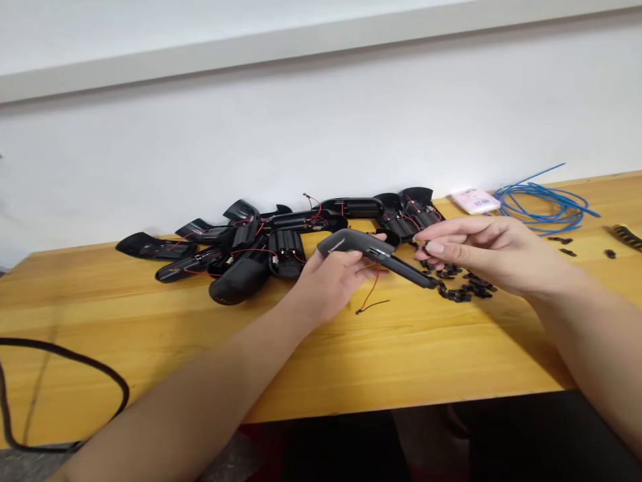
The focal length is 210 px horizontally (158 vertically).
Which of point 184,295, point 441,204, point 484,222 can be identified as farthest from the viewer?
point 441,204

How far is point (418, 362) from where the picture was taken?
0.748 ft

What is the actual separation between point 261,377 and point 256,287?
5.82 inches

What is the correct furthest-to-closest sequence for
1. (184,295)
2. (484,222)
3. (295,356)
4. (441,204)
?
(441,204), (184,295), (295,356), (484,222)

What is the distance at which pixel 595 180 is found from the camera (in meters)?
0.394

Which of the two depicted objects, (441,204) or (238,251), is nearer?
(238,251)

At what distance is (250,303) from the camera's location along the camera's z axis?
0.337 metres

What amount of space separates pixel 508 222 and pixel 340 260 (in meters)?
0.158

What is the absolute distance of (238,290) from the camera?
0.308 metres

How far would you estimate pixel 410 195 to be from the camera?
0.418 metres

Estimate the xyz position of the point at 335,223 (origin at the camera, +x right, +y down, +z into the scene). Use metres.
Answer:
(0.031, -0.046, 0.423)

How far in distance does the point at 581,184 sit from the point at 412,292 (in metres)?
0.481

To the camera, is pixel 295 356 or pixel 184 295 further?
pixel 184 295

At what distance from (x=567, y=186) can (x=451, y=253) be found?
0.473 metres

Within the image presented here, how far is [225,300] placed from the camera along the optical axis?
30.5cm

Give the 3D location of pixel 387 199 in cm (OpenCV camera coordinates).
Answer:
(12.9, -10.5, 40.3)

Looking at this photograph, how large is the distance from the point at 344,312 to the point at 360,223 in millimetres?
218

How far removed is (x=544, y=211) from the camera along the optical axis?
14.41 inches

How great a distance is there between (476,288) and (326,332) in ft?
0.719

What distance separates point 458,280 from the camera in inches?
11.50

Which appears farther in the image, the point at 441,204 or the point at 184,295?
the point at 441,204

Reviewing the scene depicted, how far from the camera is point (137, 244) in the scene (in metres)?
0.447

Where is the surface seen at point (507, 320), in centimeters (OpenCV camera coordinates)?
(23.2, 13.1, 24.7)
